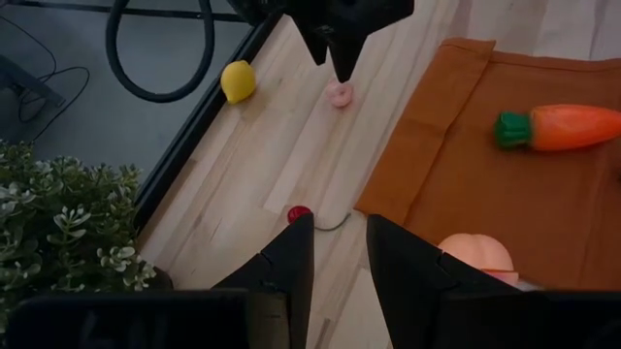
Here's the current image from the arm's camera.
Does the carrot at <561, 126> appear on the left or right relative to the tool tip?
Right.
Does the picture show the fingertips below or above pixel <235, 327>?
Above.
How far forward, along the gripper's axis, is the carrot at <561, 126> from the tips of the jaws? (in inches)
6.0 inches.
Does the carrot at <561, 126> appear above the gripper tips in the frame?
Yes.
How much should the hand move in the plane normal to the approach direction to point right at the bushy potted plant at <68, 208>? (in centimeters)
Left: 16.5 centimeters; down: 3.1 centimeters.
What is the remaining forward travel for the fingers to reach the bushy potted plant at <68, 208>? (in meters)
0.081 meters.
